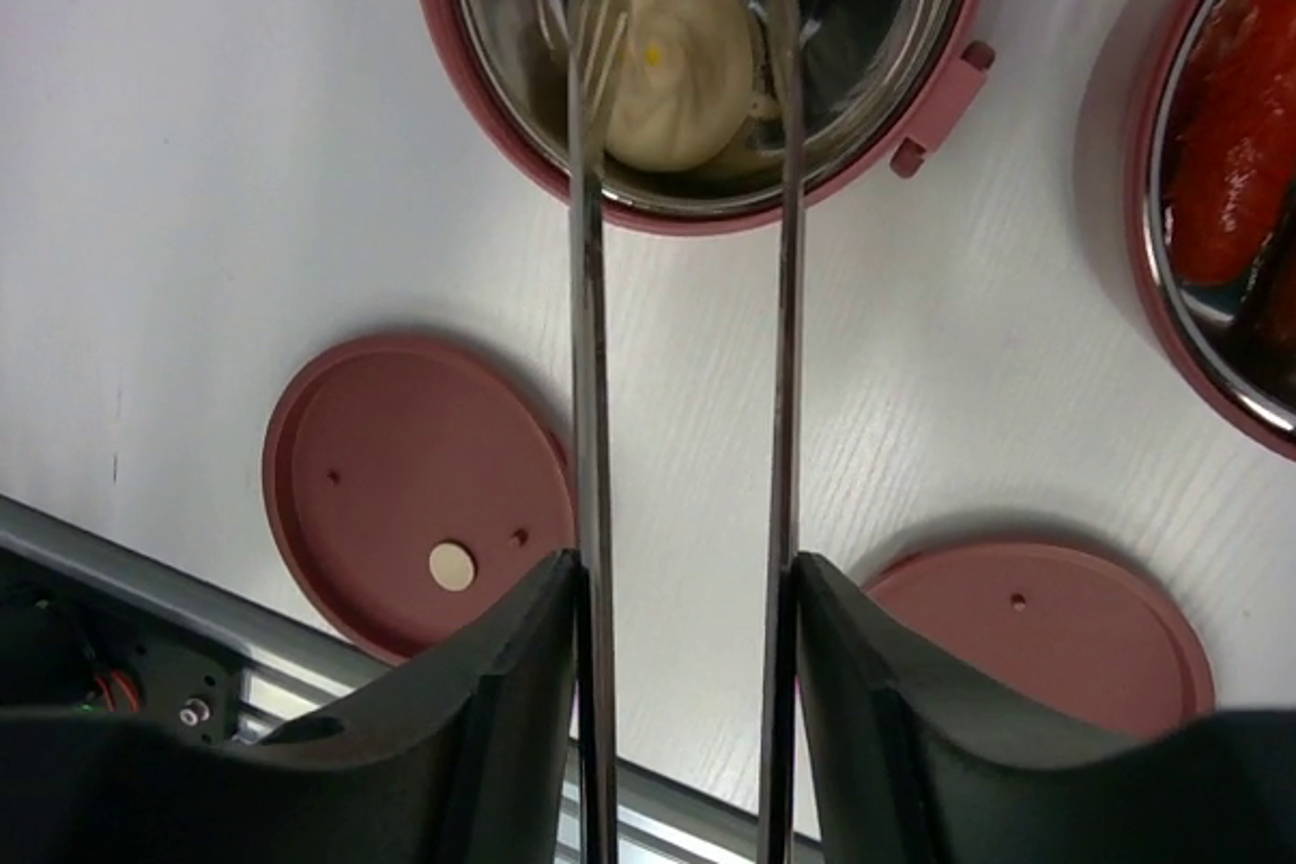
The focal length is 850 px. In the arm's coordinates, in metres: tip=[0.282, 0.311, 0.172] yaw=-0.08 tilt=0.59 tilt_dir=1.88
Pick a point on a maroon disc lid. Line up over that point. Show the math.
Maroon disc lid: at (413, 473)
Where the gripper would land: (806, 374)
Error right in the image ≈ -0.157 m
Error up in the image ≈ -0.047 m
Image right, in the arm's axes = (cos(yaw), sin(yaw)) = (cos(-0.08), sin(-0.08)) = (0.997, -0.080)
Image up, in the arm's axes = (-sin(yaw), cos(yaw)) = (0.080, 0.997)
Move = error right × image right + error up × image up = -0.157 × (0.997, -0.080) + (-0.047) × (0.080, 0.997) = (-0.160, -0.034) m
Goal = tip + move = (0.282, 0.311) + (-0.160, -0.034) = (0.122, 0.277) m
Distance to move = √((-0.160)² + (-0.034)²) = 0.164 m
Lined up already (within 0.02 m)? 0.164 ≥ 0.02, so no
